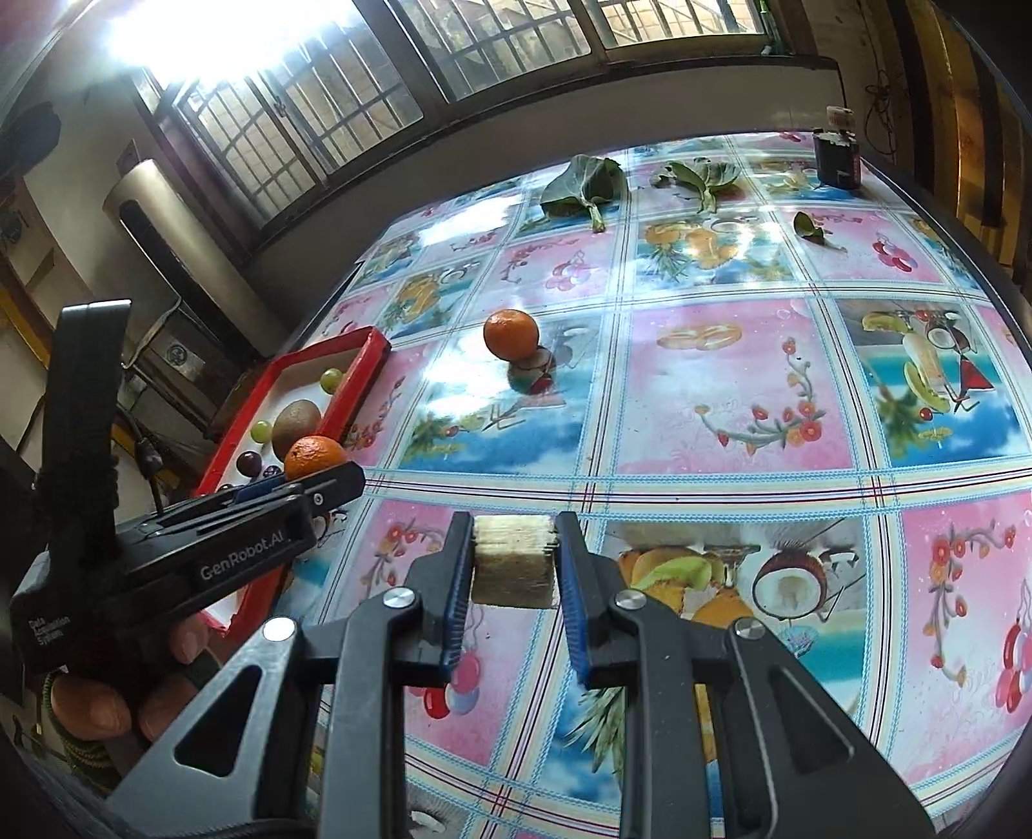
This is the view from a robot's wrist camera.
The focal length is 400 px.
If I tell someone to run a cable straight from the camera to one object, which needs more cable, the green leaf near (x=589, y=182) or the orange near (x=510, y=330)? the green leaf
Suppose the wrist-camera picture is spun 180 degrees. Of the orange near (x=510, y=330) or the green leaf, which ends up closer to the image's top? the orange
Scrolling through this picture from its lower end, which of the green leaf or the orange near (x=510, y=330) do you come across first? the orange
